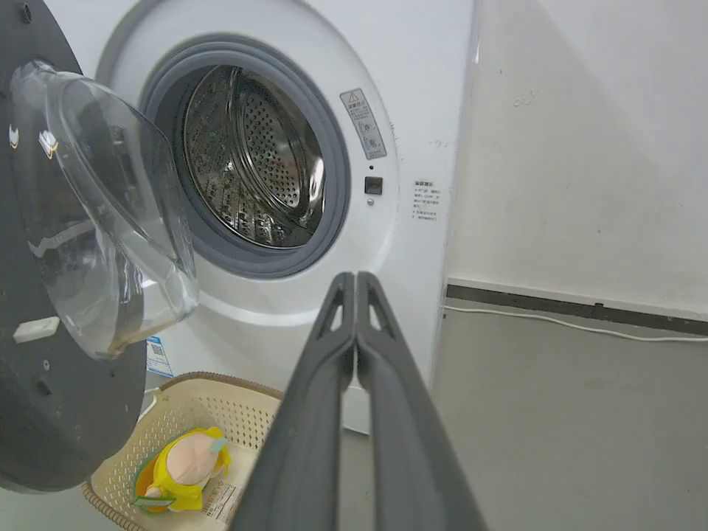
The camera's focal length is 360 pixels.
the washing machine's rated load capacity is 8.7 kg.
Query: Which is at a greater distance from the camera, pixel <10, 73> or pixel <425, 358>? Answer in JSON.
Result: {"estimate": "pixel <425, 358>"}
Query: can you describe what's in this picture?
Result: a gripper points toward a white front-loading washing machine with its door open, and a cream basket holding a soft toy sits on the floor beside it.
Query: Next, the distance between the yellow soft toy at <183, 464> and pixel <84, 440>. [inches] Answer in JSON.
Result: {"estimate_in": 10.7}
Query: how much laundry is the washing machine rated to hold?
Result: it's rated to hold 8.7 kg.
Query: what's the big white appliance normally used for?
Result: it's used for washing clothes.
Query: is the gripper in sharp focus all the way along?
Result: no, the part of it closest to the camera is blurry.
